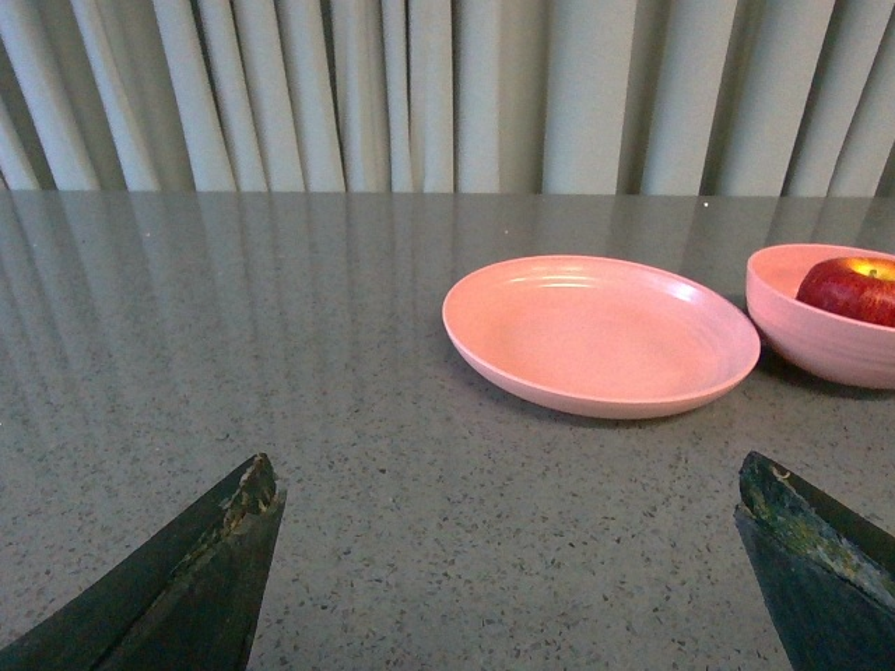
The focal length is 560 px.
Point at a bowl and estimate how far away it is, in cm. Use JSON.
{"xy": [827, 351], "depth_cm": 30.4}
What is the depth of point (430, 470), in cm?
26.9
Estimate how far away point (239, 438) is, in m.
0.291
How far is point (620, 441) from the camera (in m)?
0.288
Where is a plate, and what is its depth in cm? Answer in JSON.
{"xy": [602, 337], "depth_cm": 37.4}
